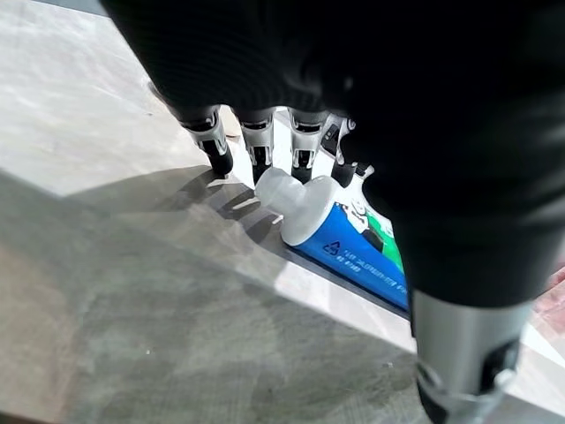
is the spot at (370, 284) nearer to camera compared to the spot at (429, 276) nope
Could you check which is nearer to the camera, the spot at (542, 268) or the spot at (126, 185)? the spot at (542, 268)
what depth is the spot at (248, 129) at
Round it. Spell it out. thirteen centimetres
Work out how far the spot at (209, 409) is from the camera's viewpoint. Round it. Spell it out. fifteen centimetres
